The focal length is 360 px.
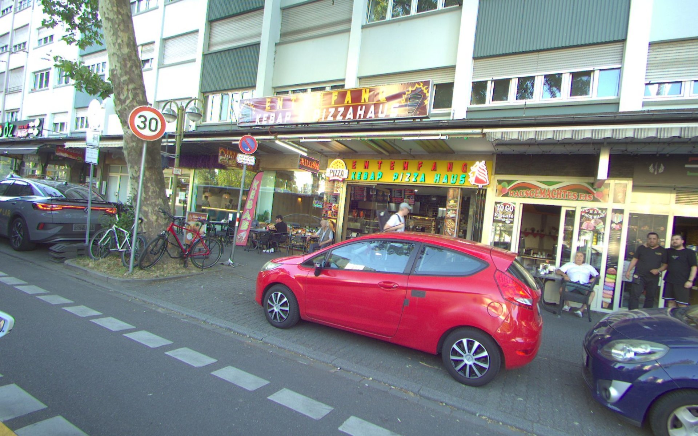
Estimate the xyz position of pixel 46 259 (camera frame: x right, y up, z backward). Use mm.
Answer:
(-6375, -650, -7515)

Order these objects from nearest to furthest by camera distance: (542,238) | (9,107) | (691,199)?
1. (691,199)
2. (542,238)
3. (9,107)

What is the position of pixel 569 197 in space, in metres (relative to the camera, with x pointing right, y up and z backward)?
(5.04, 0.68, -8.28)

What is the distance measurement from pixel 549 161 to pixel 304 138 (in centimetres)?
606

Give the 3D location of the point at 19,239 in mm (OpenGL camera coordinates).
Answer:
(-7388, -251, -8010)

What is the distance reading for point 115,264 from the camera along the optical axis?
6992 millimetres

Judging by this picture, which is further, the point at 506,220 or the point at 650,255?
the point at 506,220

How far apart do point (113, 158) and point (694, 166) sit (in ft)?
64.6

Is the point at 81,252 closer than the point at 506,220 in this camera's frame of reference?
Yes

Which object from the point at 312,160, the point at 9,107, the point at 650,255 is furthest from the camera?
the point at 9,107

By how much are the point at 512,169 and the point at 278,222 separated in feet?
23.1

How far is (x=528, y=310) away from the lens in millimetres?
3649

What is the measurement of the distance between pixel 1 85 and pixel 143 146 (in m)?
30.7

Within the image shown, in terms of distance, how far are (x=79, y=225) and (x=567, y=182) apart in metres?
11.3

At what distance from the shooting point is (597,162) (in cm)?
778

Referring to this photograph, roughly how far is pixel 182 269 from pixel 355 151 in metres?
5.89

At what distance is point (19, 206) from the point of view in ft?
26.0

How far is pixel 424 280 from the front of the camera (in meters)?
3.97

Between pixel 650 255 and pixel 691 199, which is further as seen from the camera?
pixel 691 199

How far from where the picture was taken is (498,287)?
369cm

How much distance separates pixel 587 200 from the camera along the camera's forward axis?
811cm

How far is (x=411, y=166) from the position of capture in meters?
10.1

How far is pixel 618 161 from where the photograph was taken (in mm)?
7822
